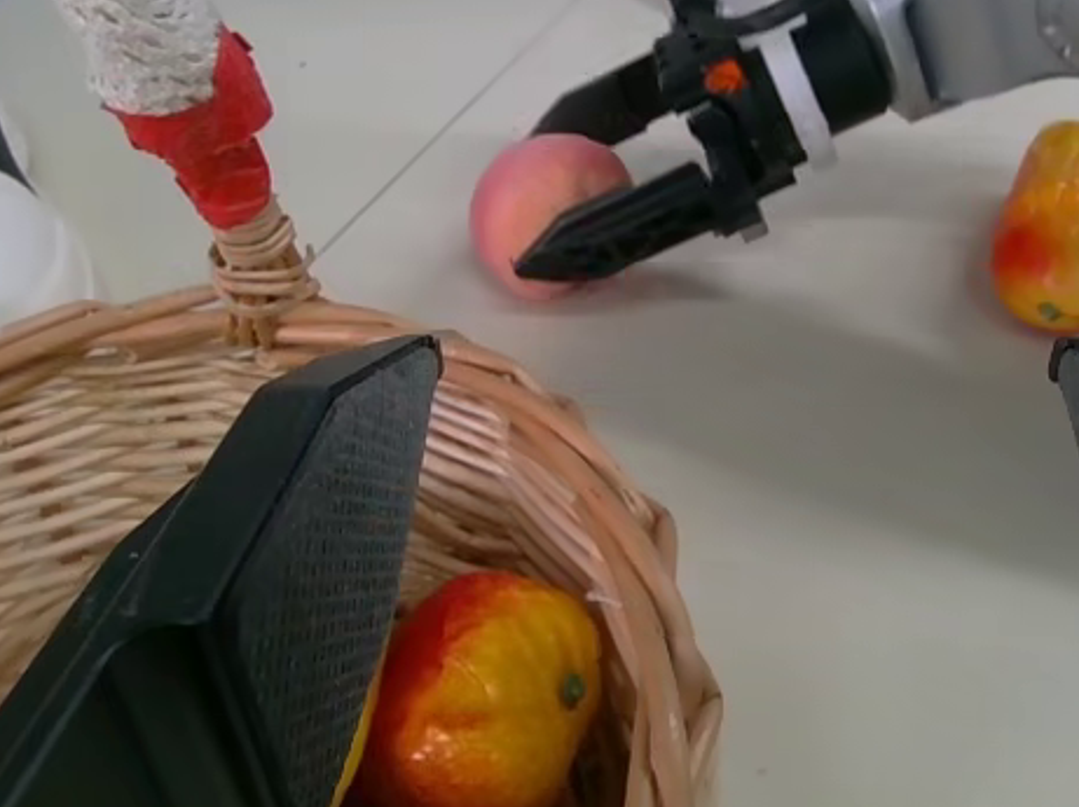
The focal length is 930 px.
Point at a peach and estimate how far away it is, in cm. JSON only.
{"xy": [539, 176], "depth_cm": 32.8}
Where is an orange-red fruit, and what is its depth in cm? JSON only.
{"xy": [1066, 230], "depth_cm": 31.6}
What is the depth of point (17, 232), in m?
0.310
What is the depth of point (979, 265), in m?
0.363
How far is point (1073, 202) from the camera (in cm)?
32.4
